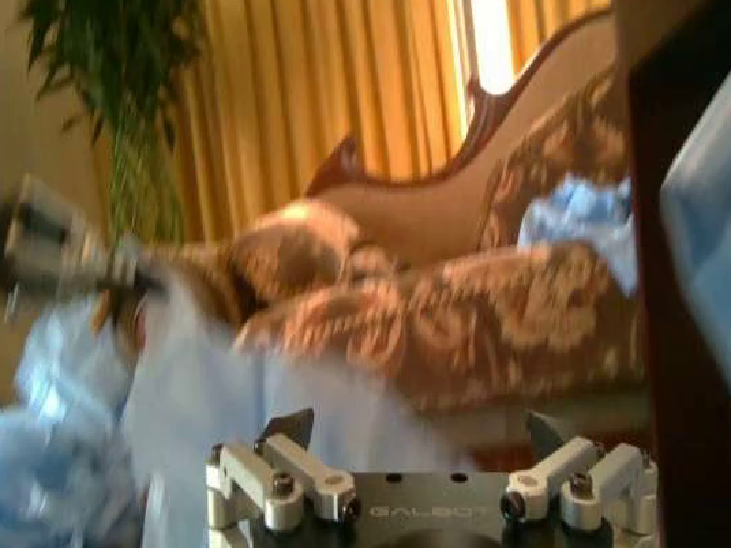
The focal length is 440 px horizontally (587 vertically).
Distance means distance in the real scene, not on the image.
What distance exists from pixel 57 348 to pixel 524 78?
1887mm

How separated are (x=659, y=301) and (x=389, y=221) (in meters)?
1.34

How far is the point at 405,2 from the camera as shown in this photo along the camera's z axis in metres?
2.52

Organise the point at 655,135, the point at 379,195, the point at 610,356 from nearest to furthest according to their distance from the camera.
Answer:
the point at 655,135 < the point at 610,356 < the point at 379,195

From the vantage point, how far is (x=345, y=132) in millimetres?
2735

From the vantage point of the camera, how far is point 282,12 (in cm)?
275.2

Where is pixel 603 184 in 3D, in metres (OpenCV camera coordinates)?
(0.785, -0.221, 1.410)

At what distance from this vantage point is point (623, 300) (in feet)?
2.73

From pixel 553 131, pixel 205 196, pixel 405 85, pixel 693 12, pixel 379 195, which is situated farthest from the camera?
pixel 205 196

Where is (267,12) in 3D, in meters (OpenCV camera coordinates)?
(-0.599, -1.211, 2.777)

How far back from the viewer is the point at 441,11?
2.46 metres

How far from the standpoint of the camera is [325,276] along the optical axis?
121.6 centimetres

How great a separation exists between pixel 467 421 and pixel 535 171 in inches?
31.22

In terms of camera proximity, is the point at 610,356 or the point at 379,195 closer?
the point at 610,356

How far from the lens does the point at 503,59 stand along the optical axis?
93.90 inches

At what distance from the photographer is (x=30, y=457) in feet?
3.94

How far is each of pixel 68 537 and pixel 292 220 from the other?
0.85 meters

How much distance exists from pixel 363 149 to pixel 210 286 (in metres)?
1.75

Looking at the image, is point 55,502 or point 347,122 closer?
point 55,502

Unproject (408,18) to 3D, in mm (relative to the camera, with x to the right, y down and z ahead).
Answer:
(249, -1100, 2530)

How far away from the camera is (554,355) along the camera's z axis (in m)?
0.86

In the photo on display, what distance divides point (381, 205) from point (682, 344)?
1413 mm

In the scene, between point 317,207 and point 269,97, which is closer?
point 317,207
